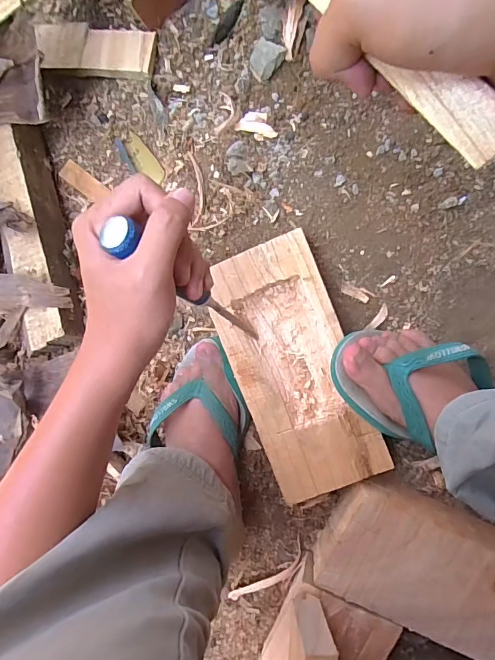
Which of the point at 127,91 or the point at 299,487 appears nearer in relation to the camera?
the point at 299,487

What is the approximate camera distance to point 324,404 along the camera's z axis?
0.446 metres

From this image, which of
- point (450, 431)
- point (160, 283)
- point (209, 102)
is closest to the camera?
point (160, 283)

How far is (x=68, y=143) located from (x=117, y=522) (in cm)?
46.7

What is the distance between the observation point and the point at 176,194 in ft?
0.843

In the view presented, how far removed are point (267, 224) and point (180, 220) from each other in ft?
0.835

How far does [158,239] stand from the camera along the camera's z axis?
9.46 inches

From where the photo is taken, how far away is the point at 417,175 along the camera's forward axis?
448 mm

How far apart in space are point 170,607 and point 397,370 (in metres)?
0.271

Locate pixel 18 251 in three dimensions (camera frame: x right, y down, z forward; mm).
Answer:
(-247, -85, 467)

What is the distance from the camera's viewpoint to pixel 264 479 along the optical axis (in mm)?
507

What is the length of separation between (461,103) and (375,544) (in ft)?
1.327

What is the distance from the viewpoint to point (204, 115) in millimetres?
493

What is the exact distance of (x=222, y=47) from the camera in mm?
488

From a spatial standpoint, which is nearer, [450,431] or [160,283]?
[160,283]

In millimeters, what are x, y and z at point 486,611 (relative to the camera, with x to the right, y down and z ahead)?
(237, 279, 428)

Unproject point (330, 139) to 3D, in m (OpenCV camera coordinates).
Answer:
(0.088, -0.204, 0.461)

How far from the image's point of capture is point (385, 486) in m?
0.464

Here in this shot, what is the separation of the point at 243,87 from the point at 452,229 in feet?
0.884

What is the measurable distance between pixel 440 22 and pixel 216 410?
376mm

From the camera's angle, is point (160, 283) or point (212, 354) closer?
point (160, 283)

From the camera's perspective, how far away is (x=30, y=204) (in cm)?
47.3

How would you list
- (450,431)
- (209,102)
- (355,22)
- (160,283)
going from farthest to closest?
1. (209,102)
2. (450,431)
3. (160,283)
4. (355,22)
